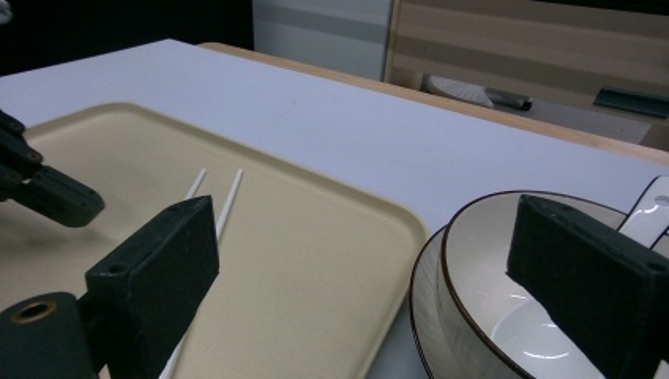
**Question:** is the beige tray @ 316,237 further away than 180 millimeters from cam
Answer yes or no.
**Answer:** yes

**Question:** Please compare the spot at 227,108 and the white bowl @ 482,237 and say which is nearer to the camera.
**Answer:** the white bowl @ 482,237

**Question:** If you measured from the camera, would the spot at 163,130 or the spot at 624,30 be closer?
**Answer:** the spot at 163,130

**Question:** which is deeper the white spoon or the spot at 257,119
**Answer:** the spot at 257,119

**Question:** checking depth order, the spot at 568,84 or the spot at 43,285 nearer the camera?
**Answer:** the spot at 43,285

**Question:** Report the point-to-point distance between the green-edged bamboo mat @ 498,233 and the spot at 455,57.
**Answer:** I'd need a view that shows the green-edged bamboo mat, and this one doesn't.

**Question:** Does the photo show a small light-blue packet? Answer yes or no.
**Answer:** no

